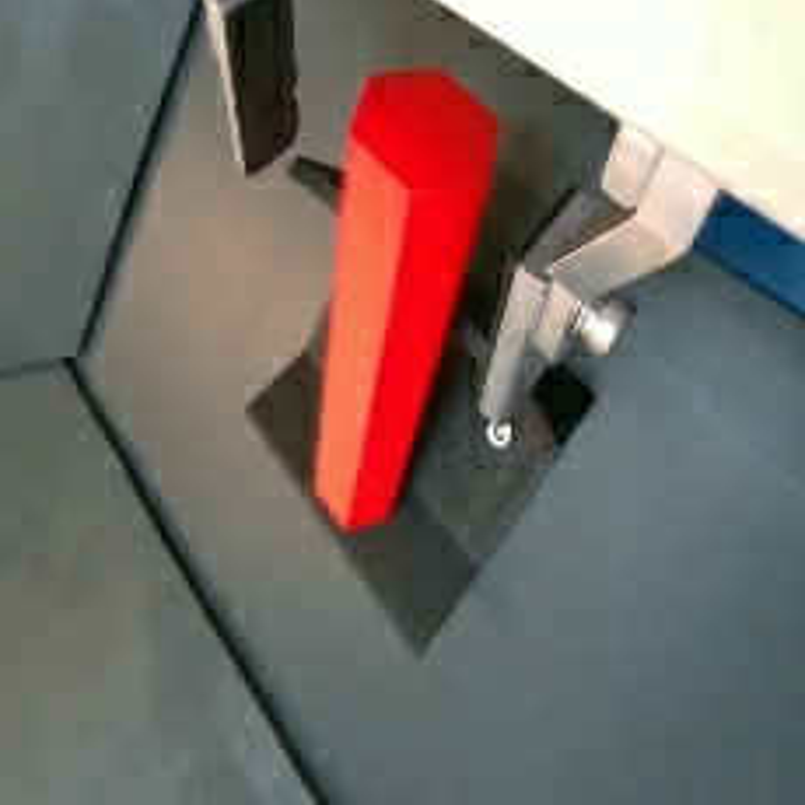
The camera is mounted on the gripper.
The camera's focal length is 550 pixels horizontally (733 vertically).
What's the camera depth reading for the red bar seen at <421, 148>, in millimeters? Tell me briefly.
Looks like 134 millimetres.
The red bar seen at <421, 148> width, in millimeters? Tell me briefly.
36 millimetres wide.
